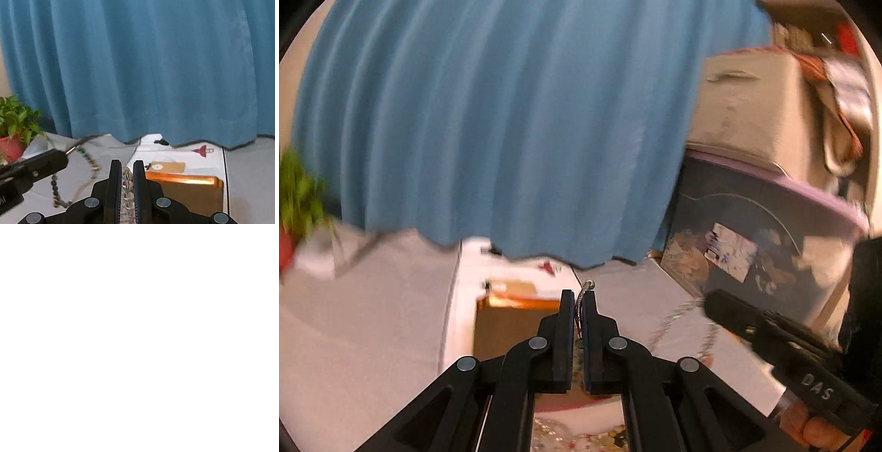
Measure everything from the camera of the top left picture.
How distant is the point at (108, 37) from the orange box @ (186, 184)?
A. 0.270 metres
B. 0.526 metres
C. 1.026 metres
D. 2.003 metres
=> B.
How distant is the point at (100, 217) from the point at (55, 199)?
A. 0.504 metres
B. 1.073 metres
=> A.
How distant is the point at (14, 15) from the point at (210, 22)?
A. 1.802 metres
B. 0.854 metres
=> B.
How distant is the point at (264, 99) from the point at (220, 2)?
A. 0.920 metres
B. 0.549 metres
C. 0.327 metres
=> C.
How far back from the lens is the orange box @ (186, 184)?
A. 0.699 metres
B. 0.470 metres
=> B.
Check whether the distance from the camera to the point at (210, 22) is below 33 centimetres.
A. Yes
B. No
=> B.
